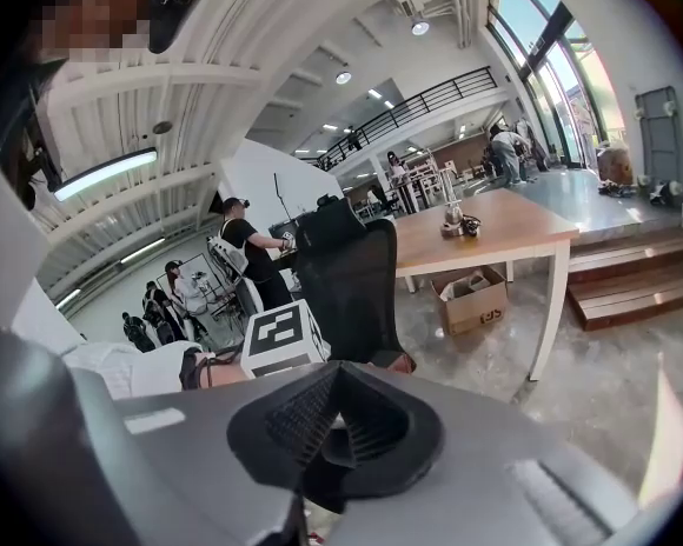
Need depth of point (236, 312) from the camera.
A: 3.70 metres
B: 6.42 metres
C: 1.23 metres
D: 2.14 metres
A
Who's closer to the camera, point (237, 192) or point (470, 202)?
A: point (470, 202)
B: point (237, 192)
A
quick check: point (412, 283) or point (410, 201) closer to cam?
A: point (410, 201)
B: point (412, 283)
B
